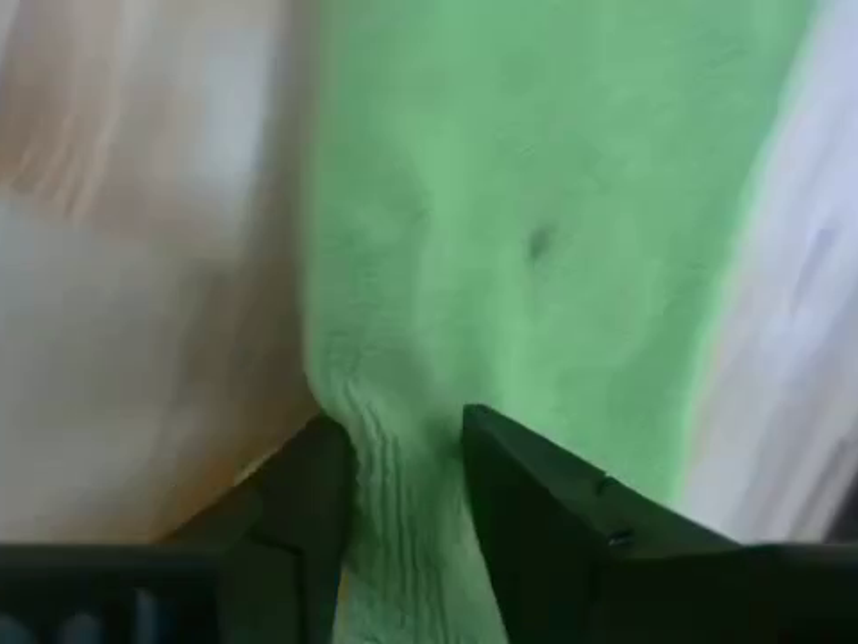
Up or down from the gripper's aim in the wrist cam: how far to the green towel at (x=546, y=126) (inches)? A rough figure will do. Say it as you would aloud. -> Two inches up
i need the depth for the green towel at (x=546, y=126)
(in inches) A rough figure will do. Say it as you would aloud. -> Five inches
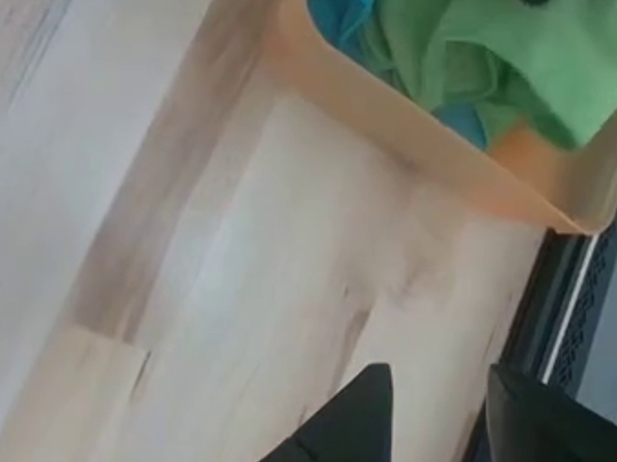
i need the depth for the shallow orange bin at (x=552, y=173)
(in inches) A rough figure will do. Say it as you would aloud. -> Fourteen inches
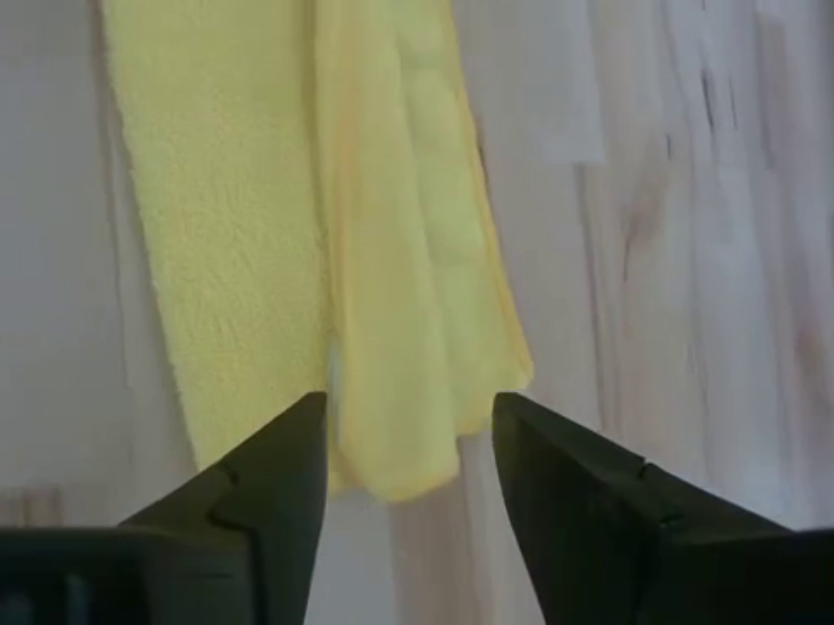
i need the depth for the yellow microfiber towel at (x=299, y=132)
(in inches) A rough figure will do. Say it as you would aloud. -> Eight inches
